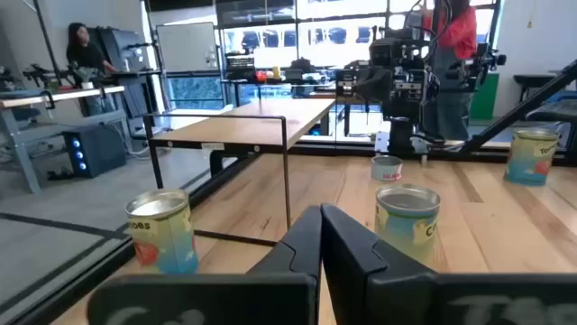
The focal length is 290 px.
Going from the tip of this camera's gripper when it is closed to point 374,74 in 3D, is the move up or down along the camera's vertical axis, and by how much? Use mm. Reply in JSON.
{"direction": "up", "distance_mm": 194}

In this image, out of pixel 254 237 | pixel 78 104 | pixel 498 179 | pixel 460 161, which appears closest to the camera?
pixel 254 237

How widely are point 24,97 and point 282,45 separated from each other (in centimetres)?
273.2

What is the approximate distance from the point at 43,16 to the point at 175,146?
171.05 inches

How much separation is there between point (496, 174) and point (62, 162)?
12.445ft

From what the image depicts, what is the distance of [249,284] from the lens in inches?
1.39

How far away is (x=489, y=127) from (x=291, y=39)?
11.394 feet

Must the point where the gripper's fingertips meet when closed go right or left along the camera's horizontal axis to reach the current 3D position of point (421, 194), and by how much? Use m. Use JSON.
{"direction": "right", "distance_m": 0.132}

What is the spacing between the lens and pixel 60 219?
2.200m

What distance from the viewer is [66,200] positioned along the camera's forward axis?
8.260ft

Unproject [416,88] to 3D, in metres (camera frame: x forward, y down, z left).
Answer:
(0.546, -0.146, -0.236)

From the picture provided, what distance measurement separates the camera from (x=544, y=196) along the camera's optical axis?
506 millimetres

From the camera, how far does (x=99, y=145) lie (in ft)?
9.996

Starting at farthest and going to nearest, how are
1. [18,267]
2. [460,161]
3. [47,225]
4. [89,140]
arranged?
[89,140] → [47,225] → [18,267] → [460,161]

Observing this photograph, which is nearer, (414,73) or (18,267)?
(414,73)

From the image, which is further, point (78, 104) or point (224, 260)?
point (78, 104)

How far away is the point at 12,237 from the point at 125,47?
8.984ft

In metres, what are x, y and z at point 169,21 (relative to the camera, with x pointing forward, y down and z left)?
(4.171, -2.076, 1.747)

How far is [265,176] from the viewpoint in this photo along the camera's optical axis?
0.643 m

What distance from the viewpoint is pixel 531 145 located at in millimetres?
524

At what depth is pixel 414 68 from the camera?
1.924 feet

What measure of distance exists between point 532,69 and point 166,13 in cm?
497.5

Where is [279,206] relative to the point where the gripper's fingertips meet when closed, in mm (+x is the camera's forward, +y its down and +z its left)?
(404, 52, 30)

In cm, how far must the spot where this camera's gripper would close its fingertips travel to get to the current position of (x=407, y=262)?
4.9

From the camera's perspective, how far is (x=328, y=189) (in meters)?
0.570

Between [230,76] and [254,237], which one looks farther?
[230,76]

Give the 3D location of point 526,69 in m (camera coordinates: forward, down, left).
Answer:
(3.698, -1.224, -3.016)
